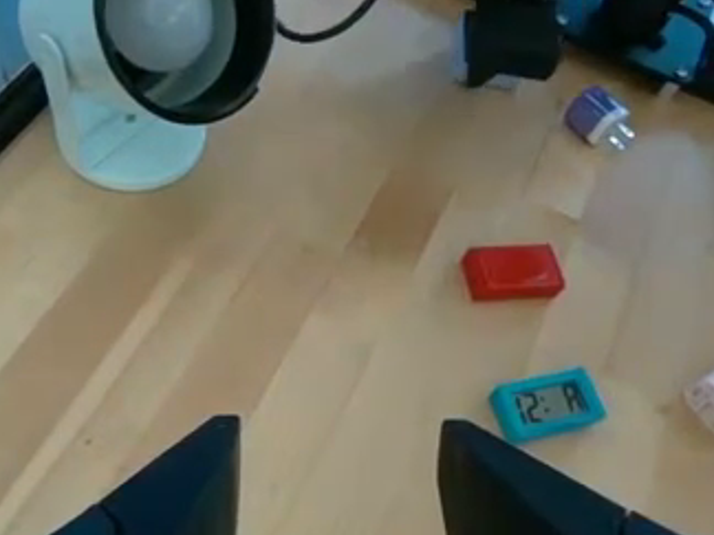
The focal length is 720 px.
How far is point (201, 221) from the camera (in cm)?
48.6
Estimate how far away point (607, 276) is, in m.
0.505
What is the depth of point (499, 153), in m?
0.550
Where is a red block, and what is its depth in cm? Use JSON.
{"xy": [512, 271], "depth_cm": 47.9}
